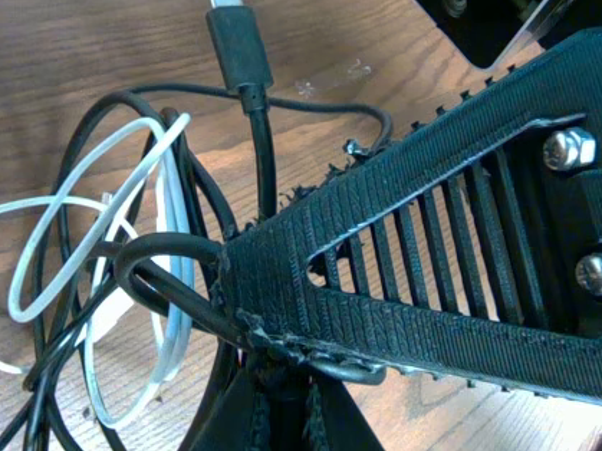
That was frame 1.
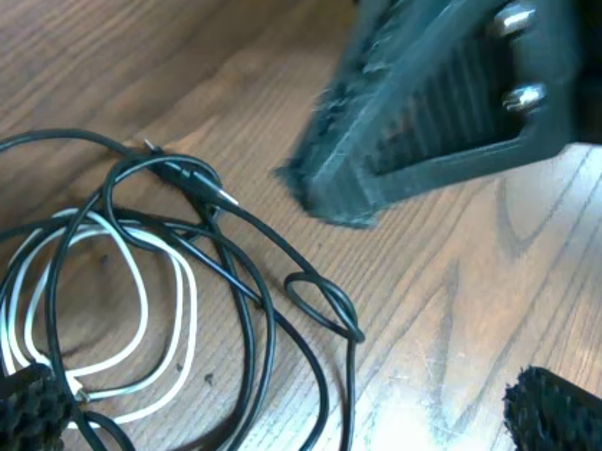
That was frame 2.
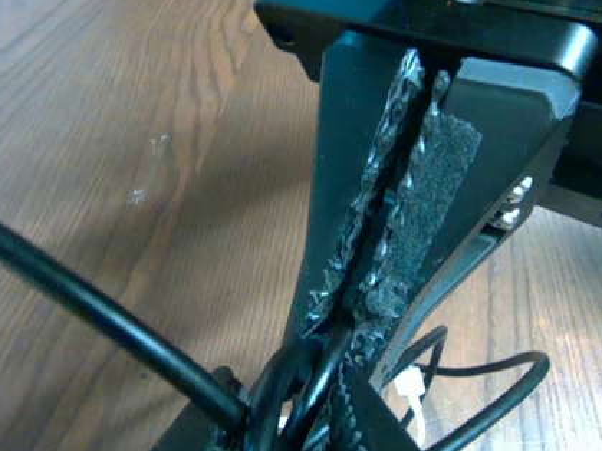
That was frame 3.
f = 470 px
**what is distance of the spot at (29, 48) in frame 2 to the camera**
The depth is 25.9 cm.

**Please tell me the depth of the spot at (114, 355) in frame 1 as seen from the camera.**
The spot at (114, 355) in frame 1 sits about 25.4 cm away.

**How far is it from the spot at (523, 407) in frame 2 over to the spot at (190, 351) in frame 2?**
It's about 18.6 cm.

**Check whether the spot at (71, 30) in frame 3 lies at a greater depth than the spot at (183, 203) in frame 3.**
Yep.

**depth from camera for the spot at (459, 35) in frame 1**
13.5 cm from the camera.

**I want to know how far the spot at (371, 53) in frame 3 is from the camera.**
9.6 cm or so.

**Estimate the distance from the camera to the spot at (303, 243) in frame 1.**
The spot at (303, 243) in frame 1 sits about 8.3 cm away.

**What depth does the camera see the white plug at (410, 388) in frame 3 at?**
Close to 30.2 cm.

